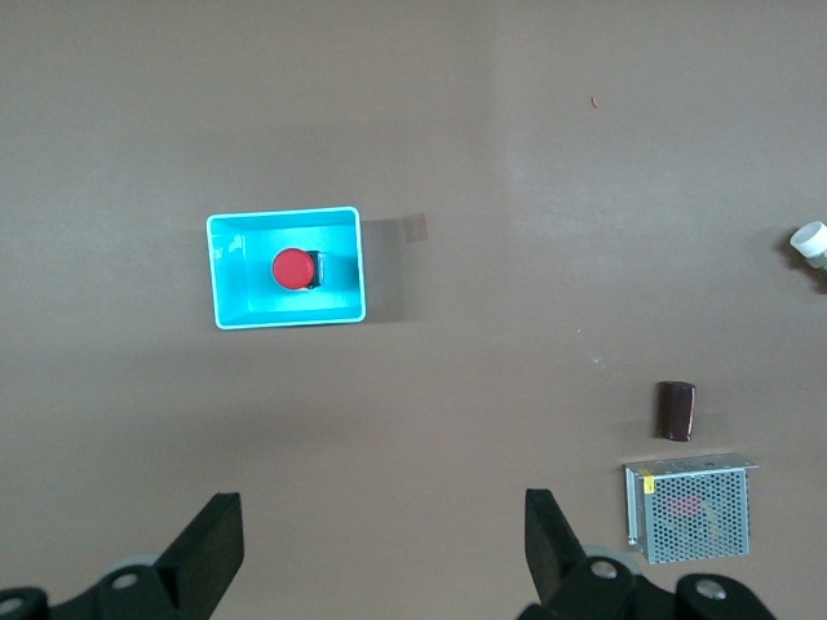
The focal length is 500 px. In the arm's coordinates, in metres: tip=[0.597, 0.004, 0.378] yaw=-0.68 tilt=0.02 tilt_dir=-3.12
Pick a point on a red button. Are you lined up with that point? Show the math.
Red button: pixel (293, 268)
Going straight down, the gripper lands at: (412, 338)
Offset right in the picture ≈ -0.106 m
Offset up in the picture ≈ 0.079 m
Picture right, in the arm's axes = (cos(yaw), sin(yaw)) = (cos(-0.68), sin(-0.68)) = (0.778, -0.629)
Picture up, in the arm's axes = (-sin(yaw), cos(yaw)) = (0.629, 0.778)
Move = offset right × picture right + offset up × picture up = -0.106 × (0.778, -0.629) + 0.079 × (0.629, 0.778) = (-0.033, 0.128) m
Target = tip + move = (0.597, 0.004) + (-0.033, 0.128) = (0.564, 0.132) m
Distance to move = √((-0.033)² + 0.128²) = 0.132 m
Lined up (within 0.02 m)? 0.132 ≥ 0.02, so no
